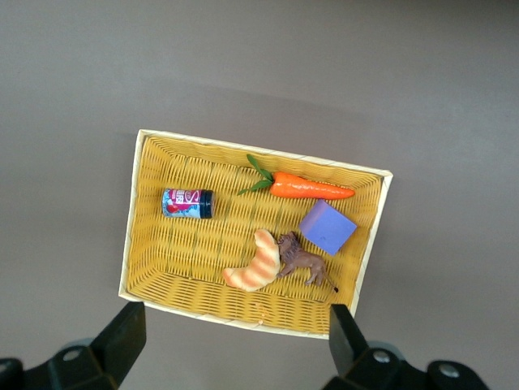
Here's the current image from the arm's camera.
In the comparison of the yellow basket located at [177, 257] and the small can, the gripper's nearest is the small can.
